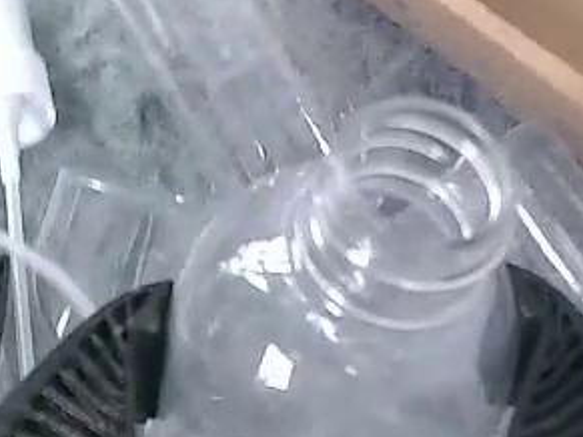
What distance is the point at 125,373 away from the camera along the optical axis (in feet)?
0.37

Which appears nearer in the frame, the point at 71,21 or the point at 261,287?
the point at 261,287

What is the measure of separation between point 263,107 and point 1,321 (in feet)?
0.28

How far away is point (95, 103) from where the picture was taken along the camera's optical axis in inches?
10.19

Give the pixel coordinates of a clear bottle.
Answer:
(341, 319)

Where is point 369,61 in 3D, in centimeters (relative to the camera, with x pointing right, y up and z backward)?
(2.1, 4.2, -23.7)

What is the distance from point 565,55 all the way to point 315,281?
0.13m

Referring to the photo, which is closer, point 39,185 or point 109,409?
point 109,409

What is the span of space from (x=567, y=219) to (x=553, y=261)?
11 millimetres

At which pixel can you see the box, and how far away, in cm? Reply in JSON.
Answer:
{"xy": [507, 67], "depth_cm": 18.4}

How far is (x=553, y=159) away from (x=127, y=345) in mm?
133

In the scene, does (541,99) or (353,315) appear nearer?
(353,315)

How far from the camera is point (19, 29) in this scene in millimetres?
257

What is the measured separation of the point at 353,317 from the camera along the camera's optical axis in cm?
12.0

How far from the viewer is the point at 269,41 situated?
247 millimetres

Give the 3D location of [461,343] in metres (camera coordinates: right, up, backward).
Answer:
(0.023, -0.017, -0.121)

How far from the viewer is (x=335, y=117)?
238mm

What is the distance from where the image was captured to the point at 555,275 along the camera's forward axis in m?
0.21

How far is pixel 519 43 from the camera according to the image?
0.561 feet
